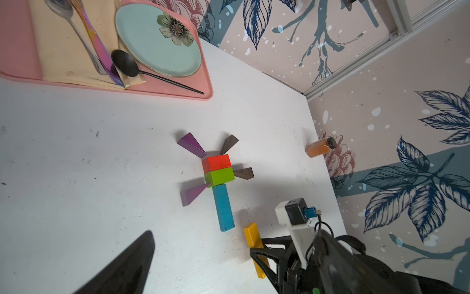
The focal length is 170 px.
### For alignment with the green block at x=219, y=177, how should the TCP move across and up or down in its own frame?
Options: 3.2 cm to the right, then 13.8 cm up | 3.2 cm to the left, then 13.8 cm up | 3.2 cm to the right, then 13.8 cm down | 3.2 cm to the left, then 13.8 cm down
3.2 cm to the left, then 13.8 cm down

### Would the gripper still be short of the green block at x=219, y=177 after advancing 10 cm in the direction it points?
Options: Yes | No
Yes

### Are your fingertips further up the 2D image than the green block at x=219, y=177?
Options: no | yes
no

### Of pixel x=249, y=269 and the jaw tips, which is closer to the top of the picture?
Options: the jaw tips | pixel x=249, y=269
the jaw tips

